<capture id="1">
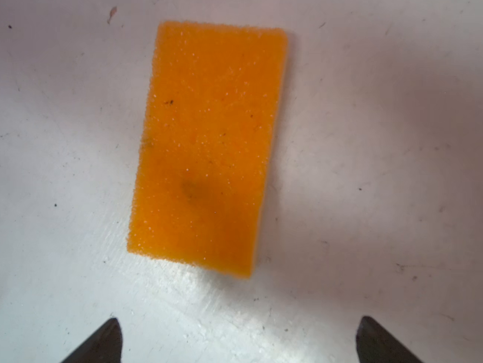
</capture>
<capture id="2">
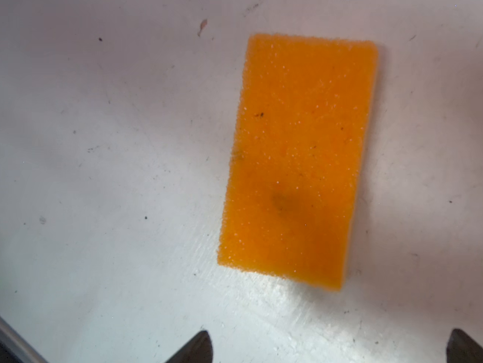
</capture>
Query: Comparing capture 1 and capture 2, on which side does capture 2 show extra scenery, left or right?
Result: Left
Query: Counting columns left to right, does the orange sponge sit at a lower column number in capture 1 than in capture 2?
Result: Yes
